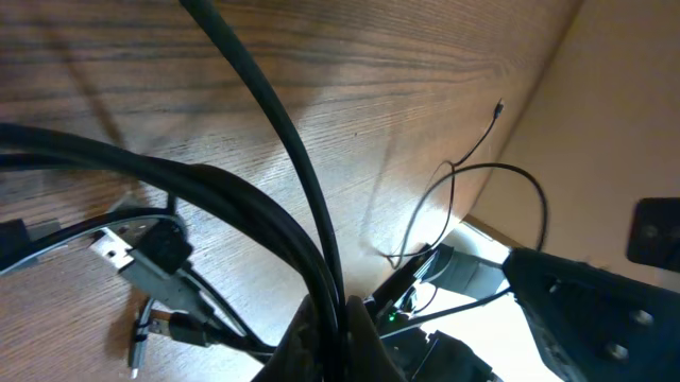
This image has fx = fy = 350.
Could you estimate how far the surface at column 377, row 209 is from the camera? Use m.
I'd estimate 0.320 m.

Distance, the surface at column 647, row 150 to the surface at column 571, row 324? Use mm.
Around 724 mm, point to point.

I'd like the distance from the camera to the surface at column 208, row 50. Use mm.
Its depth is about 113 mm.

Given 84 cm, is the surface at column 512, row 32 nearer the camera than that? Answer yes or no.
yes

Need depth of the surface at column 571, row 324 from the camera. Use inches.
7.0 in from the camera.

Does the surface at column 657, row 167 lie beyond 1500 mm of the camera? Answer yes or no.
no

